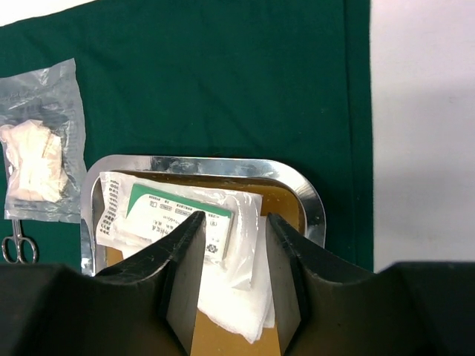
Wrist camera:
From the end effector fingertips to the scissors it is 250 mm.
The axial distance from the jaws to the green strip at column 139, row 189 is 46 mm.
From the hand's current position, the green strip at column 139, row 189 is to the left.
